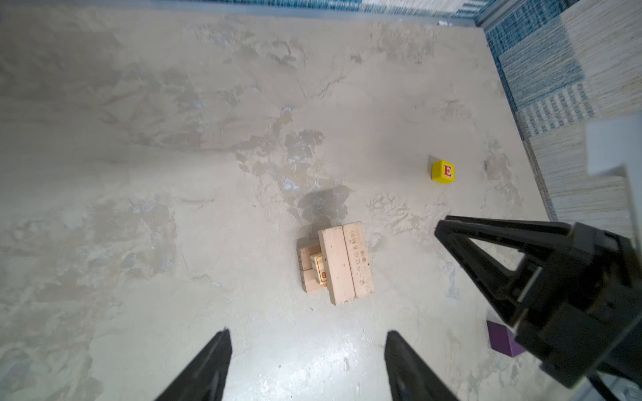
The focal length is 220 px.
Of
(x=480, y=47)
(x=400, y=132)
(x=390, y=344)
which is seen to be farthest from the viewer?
(x=480, y=47)

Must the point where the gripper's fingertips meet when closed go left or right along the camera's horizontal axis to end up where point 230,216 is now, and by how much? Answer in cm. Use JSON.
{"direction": "left", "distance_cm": 9.2}

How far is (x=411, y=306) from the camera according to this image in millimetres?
329

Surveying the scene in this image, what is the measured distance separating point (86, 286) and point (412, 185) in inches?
16.74

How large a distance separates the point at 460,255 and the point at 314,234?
164 millimetres

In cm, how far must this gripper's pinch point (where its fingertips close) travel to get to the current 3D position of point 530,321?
15.2

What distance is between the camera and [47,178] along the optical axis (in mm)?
222

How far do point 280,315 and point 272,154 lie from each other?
189 mm

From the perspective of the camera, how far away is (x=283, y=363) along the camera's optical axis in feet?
0.857

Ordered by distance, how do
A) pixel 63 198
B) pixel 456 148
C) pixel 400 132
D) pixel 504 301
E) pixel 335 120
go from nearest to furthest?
1. pixel 504 301
2. pixel 63 198
3. pixel 335 120
4. pixel 400 132
5. pixel 456 148

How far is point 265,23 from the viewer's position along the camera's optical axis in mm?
333

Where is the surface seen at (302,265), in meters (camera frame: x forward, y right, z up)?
(0.275, -0.008, -0.083)

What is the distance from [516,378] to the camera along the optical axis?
0.371 meters

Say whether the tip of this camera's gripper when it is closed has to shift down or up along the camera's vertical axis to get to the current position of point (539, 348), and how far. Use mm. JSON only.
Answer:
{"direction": "down", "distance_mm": 36}

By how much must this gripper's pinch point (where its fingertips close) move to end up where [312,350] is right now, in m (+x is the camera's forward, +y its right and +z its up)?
(0.180, 0.006, -0.128)

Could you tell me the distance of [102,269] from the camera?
0.223 meters

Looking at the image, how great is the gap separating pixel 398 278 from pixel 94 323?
356 mm

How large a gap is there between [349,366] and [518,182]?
0.478 meters

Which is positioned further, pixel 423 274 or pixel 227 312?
pixel 423 274

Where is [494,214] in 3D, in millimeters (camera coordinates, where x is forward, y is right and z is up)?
(423, 351, -38)

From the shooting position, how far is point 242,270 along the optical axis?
0.867ft

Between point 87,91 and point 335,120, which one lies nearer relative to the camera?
point 87,91

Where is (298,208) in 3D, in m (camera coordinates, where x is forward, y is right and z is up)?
(0.299, -0.014, -0.019)

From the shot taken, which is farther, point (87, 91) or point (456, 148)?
point (456, 148)

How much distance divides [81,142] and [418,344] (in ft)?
1.569

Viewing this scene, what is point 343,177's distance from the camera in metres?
0.330

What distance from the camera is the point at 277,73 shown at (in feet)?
1.067
